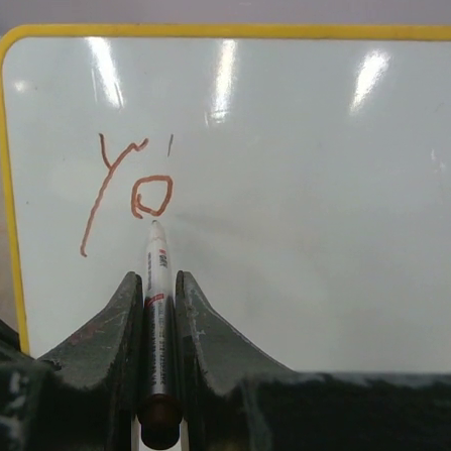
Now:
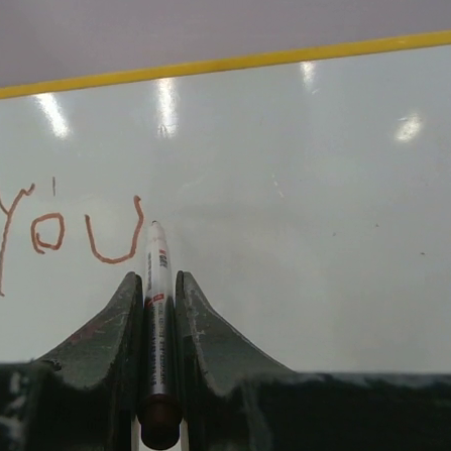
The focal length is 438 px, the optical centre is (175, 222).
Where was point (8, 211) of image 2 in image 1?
[111, 165]
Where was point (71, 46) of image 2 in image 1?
[155, 8]
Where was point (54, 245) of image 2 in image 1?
[156, 211]
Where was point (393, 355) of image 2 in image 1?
out of view
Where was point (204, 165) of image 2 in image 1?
[352, 146]
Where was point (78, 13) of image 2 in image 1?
out of view
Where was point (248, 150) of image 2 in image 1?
[410, 136]
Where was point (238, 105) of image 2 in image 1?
[411, 82]
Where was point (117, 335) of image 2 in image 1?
on the gripper
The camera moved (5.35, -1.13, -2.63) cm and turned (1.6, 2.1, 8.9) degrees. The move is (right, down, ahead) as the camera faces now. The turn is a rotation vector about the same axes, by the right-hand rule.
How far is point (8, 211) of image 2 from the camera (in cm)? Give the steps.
Same point in image 1: (111, 165)
Lens distortion: small
Without the rotation = (111, 165) rotated by (-1.6, -2.1, -8.9) degrees = (88, 189)
Shift in x = 88 - 8 = 80 px
Pixels from centre = 88 - 175 = -87 px
Depth = (focal length × move right - pixels from centre × move ahead) / shift = (438 × 5.35 - (-87) × (-2.63)) / 80 = (2343.3 - 228.81) / 80 = 2114.49 / 80 = 26.4 cm
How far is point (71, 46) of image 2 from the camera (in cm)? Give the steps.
Same point in image 1: (155, 8)
Lens distortion: small
Without the rotation = (155, 8) rotated by (-1.6, -2.1, -8.9) degrees = (108, 29)
Shift in x = 108 - 71 = 37 px
Pixels from centre = 108 - 175 = -67 px
Depth = (focal length × move right - pixels from centre × move ahead) / shift = (438 × 5.35 - (-67) × (-2.63)) / 37 = (2343.3 - 176.21) / 37 = 2167.09 / 37 = 58.6 cm
